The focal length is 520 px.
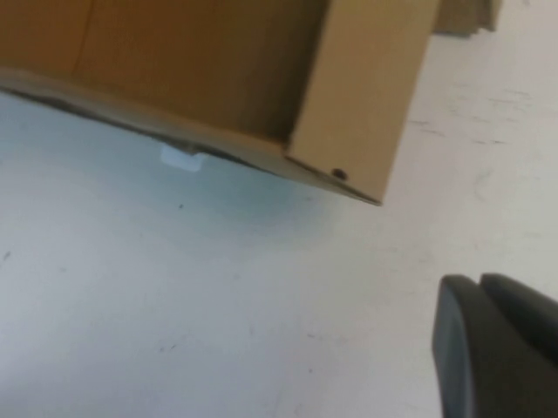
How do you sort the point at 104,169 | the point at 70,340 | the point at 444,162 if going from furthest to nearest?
the point at 104,169 > the point at 70,340 > the point at 444,162

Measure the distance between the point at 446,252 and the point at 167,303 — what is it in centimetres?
22.8

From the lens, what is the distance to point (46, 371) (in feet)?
1.523

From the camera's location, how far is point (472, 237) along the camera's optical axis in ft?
1.221

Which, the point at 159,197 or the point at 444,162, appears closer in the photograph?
the point at 444,162

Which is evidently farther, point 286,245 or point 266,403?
point 286,245

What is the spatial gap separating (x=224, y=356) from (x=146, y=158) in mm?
217

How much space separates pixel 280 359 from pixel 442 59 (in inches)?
10.79

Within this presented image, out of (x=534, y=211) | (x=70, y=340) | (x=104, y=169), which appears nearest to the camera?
(x=534, y=211)

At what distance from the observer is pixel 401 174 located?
1.344 feet

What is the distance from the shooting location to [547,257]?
350mm

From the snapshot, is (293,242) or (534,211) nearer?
(534,211)

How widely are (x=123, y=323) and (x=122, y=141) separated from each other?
19.0 cm

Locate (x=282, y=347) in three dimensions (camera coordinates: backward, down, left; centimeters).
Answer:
(-39.3, 9.5, -0.8)

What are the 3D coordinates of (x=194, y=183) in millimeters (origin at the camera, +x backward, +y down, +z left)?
(-482, -34, 70)

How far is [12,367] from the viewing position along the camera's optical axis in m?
0.480

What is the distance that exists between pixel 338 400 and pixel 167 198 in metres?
0.236

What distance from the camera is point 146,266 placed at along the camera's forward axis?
0.467 metres

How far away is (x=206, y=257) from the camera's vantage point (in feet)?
1.468

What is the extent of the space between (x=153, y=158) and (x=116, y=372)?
201 millimetres

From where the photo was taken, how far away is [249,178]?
0.461 m

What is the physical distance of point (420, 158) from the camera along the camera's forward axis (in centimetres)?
40.8

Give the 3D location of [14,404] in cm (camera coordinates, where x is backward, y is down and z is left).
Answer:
(-46.4, 16.2, 22.4)
